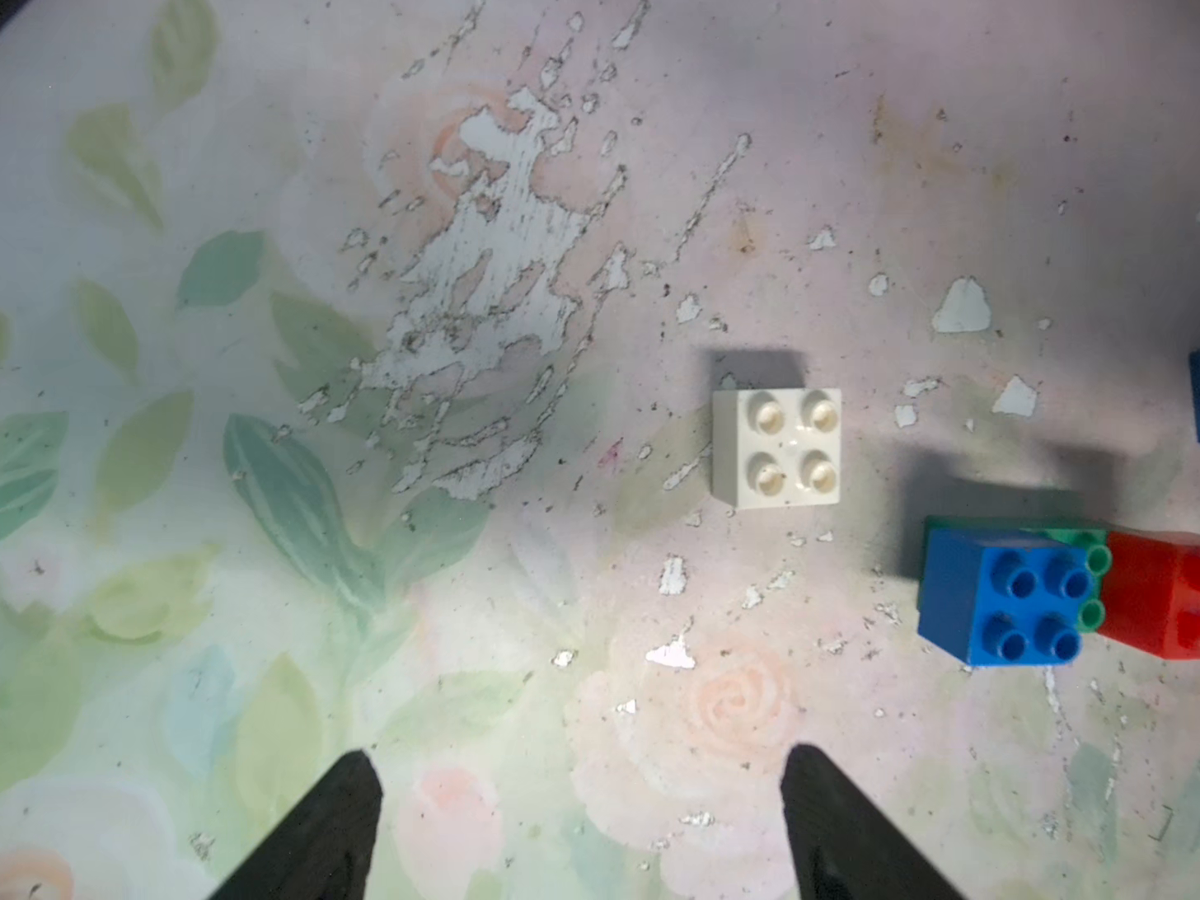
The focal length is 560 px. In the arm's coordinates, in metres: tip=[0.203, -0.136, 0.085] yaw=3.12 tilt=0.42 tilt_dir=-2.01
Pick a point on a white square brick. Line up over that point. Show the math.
White square brick: pixel (779, 447)
Going straight down, the gripper lands at: (537, 594)
Offset right in the picture ≈ 0.066 m
Offset up in the picture ≈ 0.042 m
Picture right, in the arm's axes = (cos(yaw), sin(yaw)) = (cos(3.12), sin(3.12)) = (-1.000, 0.022)
Picture up, in the arm's axes = (-sin(yaw), cos(yaw)) = (-0.022, -1.000)
Move = offset right × picture right + offset up × picture up = 0.066 × (-1.000, 0.022) + 0.042 × (-0.022, -1.000) = (-0.067, -0.041) m
Target = tip + move = (0.203, -0.136) + (-0.067, -0.041) = (0.136, -0.177) m
Length of the move = √((-0.067)² + (-0.041)²) = 0.079 m
Already lined up (within 0.02 m)? 0.079 ≥ 0.02, so no
